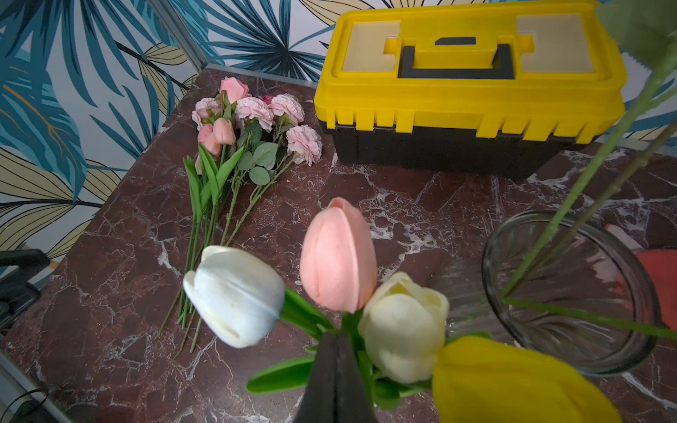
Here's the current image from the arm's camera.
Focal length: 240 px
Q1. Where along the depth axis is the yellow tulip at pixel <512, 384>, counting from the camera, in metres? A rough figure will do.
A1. 0.06 metres

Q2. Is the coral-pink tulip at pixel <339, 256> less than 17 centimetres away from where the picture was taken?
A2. yep

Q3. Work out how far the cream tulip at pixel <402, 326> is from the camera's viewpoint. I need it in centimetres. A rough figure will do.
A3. 9 centimetres

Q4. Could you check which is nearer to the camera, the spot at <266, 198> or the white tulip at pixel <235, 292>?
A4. the white tulip at pixel <235, 292>

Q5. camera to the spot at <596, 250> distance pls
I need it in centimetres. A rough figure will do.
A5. 17 centimetres

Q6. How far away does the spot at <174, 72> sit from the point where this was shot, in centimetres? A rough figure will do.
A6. 66 centimetres

